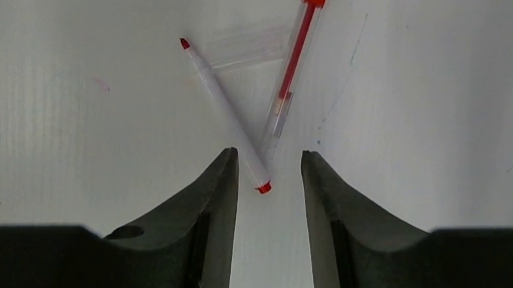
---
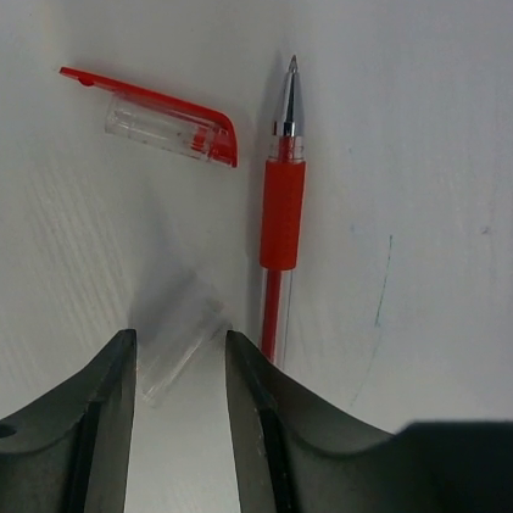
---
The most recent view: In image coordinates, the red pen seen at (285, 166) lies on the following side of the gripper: right.
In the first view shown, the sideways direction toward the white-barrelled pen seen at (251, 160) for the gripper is left.
